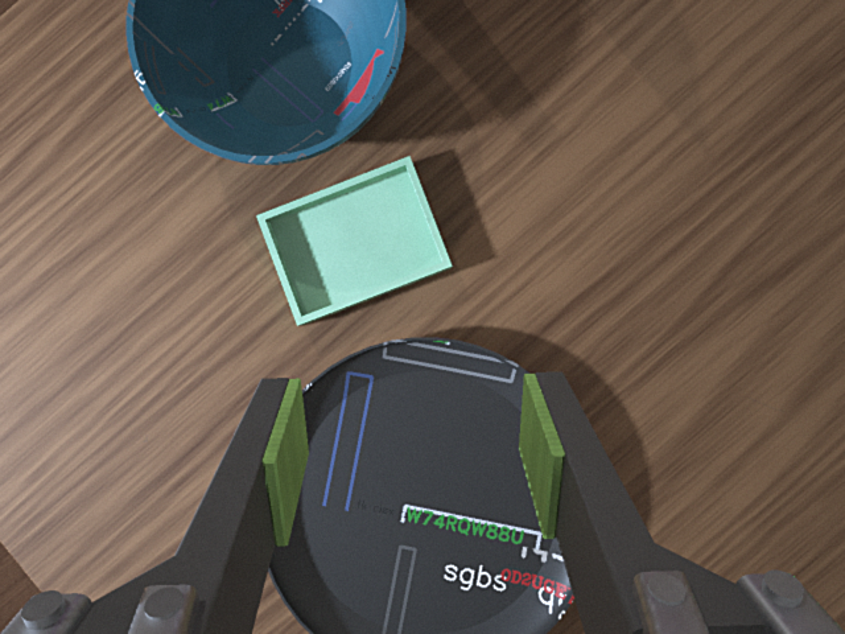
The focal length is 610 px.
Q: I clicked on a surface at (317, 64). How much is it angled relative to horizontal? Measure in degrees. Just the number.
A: 0
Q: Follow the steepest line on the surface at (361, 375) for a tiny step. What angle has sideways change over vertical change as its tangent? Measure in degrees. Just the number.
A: 65
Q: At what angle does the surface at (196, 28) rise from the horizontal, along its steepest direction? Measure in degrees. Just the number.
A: 48
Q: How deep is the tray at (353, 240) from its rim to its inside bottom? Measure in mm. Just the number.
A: 8
